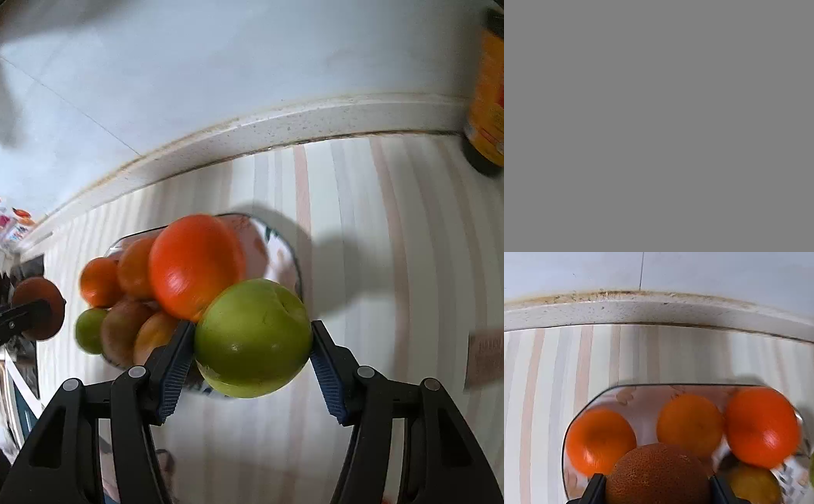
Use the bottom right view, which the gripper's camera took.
Query: For the log: distance between the wall ledge at [616, 308] and the spot at pixel [547, 267]? Use millimetres. Tell me briefly.
Result: ~95 mm
Query: So how far away from us is the tray at [593, 401] in this picture? Use millimetres. Tell me briefly.
Result: Roughly 222 mm from the viewpoint.
Query: I'd like the distance from the camera to the dark orange at [659, 497]. Use millimetres. Tell me briefly.
Result: Close to 84 mm.
Query: Distance from camera: which is greater, the spot at pixel [534, 376] or the spot at pixel [574, 492]? Tell me briefly.
Result: The spot at pixel [534, 376] is more distant.
Query: Compare the spot at pixel [547, 267] with the wall ledge at [616, 308]: which one is closer to the camera? Tell me briefly.
Result: The spot at pixel [547, 267].
Query: Would the spot at pixel [512, 317] be more than 170 mm from the camera in this shot? (yes/no)
Result: yes
Query: Is the spot at pixel [713, 435] or is the spot at pixel [640, 376] the farther one from the camera? Tell me briefly.
Result: The spot at pixel [640, 376] is deeper.
Query: How much distance separates the camera from the spot at pixel [725, 297]? Use millimetres. Tell me briefly.
Result: About 270 mm.
